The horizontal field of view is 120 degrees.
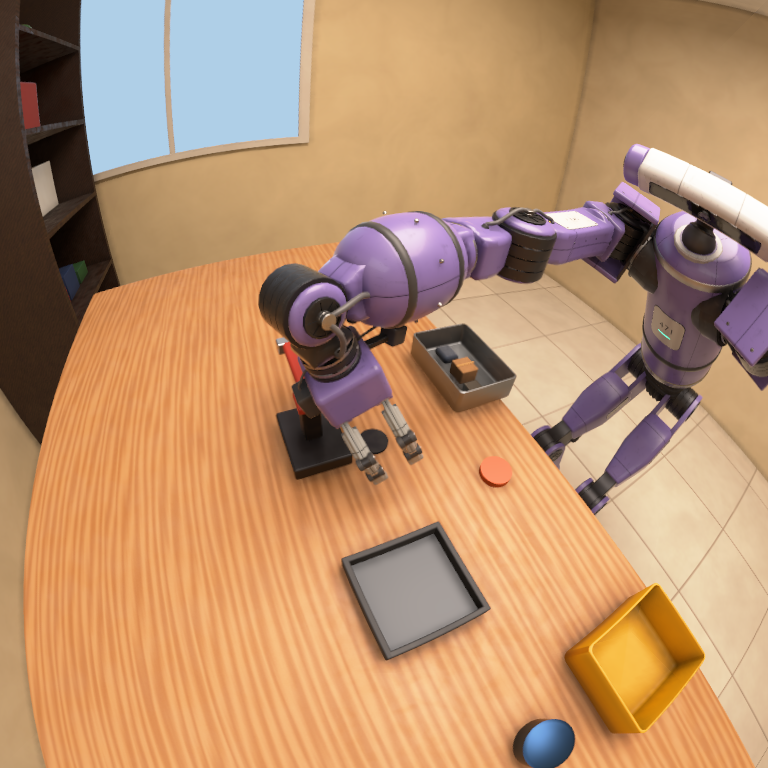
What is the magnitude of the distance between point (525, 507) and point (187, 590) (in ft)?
1.595

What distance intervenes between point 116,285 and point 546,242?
215.6 cm

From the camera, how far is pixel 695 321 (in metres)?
0.520

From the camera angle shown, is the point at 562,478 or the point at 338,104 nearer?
the point at 562,478

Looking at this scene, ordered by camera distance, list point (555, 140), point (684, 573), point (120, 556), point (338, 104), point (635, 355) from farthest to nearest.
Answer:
point (555, 140)
point (338, 104)
point (684, 573)
point (635, 355)
point (120, 556)

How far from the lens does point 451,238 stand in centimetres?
36.6

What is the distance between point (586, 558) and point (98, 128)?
2.367 m

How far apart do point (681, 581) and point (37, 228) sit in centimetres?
284.3

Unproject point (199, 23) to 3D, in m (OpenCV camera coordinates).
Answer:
(-0.877, -1.713, 0.974)

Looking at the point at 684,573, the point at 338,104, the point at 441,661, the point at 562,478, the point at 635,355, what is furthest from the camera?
the point at 338,104

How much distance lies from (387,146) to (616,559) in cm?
223.5

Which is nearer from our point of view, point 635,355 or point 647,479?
point 635,355

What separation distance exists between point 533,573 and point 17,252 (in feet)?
5.577

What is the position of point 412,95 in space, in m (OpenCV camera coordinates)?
(0.167, -1.690, 1.686)

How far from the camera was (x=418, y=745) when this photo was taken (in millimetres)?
261

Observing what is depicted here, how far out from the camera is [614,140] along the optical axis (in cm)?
191.9

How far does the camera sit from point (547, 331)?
2.316 m

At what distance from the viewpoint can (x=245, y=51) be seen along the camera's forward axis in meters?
1.184

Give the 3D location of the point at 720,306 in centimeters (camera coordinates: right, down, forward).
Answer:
(59.7, -13.7, 44.7)

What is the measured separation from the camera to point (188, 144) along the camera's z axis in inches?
55.20

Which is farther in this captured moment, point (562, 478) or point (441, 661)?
point (562, 478)

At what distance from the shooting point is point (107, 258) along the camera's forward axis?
1531 millimetres

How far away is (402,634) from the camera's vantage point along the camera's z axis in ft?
1.172
